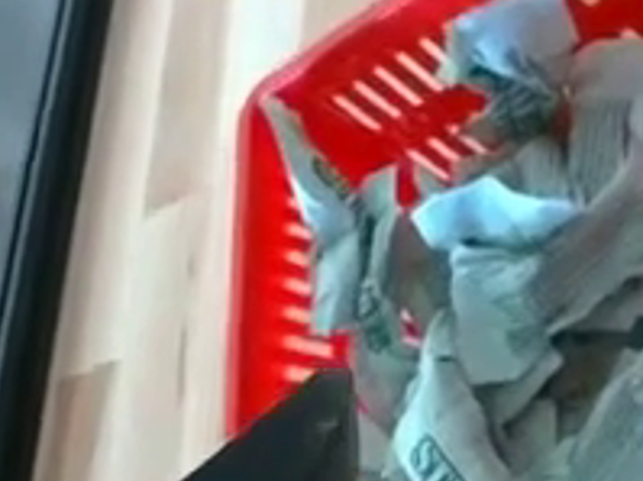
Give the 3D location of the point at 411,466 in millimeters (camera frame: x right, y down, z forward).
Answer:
(16, 39, 181)

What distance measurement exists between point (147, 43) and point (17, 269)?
0.349 feet

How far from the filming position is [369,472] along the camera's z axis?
8.45 inches

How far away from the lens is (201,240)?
360mm

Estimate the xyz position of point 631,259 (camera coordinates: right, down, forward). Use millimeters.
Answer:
(57, 4, 188)

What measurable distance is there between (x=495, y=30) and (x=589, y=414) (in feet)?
0.250

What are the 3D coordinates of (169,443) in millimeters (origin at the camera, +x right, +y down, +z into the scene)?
(-47, 64, 335)

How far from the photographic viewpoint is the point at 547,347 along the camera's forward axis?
0.193 metres

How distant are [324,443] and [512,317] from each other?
11.2cm

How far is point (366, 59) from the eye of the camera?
0.232 m

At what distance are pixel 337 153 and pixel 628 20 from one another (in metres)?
0.079

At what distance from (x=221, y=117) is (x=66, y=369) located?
0.372 ft

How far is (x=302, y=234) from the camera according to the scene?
24.4 centimetres

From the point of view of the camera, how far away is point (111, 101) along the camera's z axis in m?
0.449

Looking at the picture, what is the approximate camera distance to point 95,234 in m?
0.421

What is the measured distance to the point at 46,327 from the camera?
417 millimetres

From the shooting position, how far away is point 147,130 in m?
0.415
